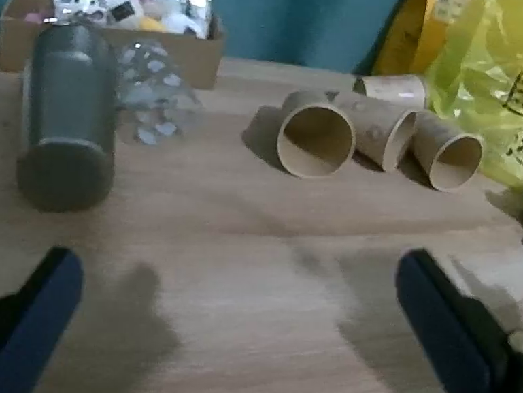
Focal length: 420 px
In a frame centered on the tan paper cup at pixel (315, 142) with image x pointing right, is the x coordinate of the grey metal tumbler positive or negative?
negative
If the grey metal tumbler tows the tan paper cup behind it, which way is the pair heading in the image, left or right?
left
